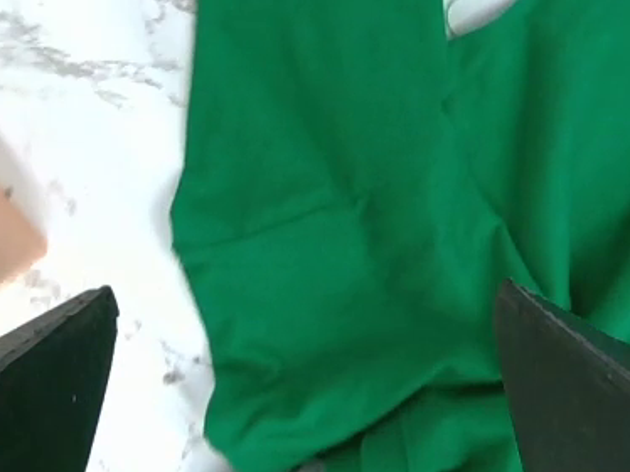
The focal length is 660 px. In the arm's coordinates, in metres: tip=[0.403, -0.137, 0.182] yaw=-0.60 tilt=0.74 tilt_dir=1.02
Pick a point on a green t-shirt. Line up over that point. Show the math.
Green t-shirt: at (620, 149)
Where the gripper would land: (323, 211)
Error right in the image ≈ 0.136 m
Error up in the image ≈ 0.028 m
Image right, in the arm's axes = (cos(yaw), sin(yaw)) = (cos(-0.60), sin(-0.60)) = (0.825, -0.565)
Image up, in the arm's axes = (-sin(yaw), cos(yaw)) = (0.565, 0.825)
Move = error right × image right + error up × image up = 0.136 × (0.825, -0.565) + 0.028 × (0.565, 0.825) = (0.128, -0.054) m
Goal = tip + move = (0.403, -0.137) + (0.128, -0.054) = (0.531, -0.191) m
Length of the move = √(0.128² + (-0.054)²) = 0.139 m
Already lined up (within 0.02 m)? 0.139 ≥ 0.02, so no
